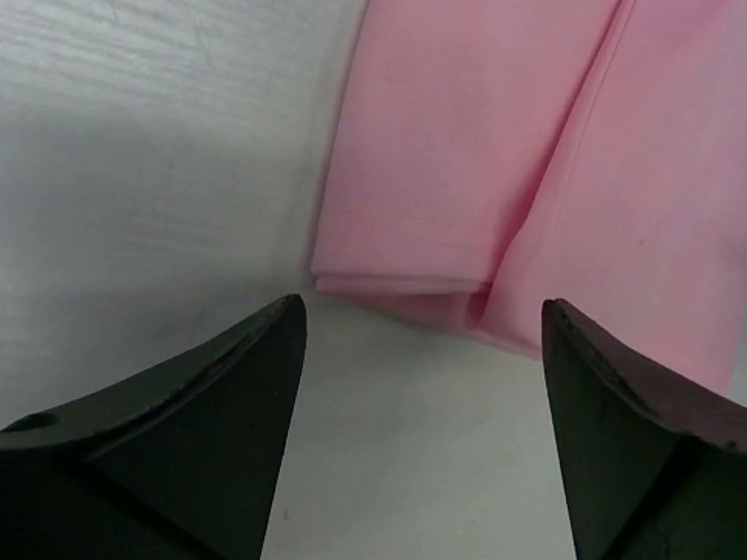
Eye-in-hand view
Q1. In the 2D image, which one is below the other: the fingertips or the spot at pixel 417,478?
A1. The spot at pixel 417,478.

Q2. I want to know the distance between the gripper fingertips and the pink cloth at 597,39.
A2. 0.114 m.

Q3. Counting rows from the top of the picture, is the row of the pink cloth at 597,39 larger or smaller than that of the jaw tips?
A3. Smaller.

